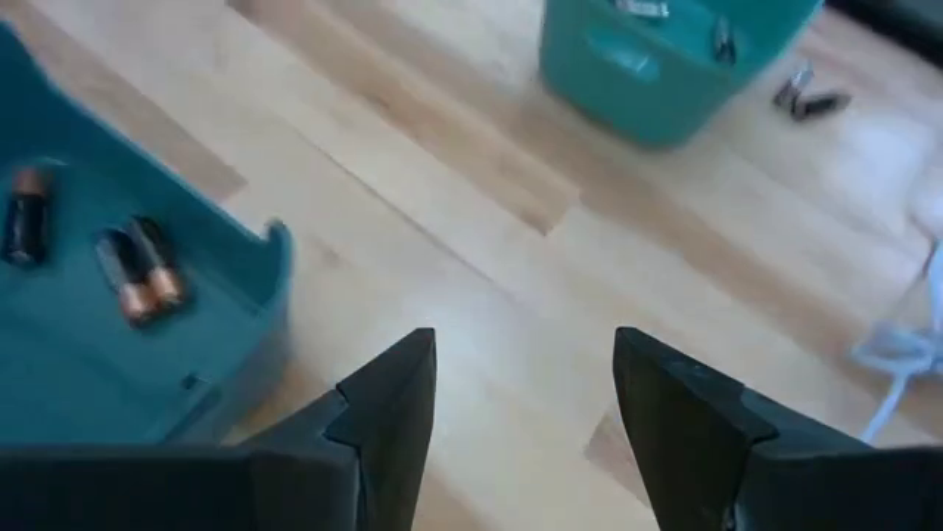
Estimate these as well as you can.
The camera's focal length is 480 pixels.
Measured across, the black copper-tipped battery at <115, 251> comes to 0.016 m.
The black copper-tipped battery at <115, 251> sits 0.229 m from the camera.
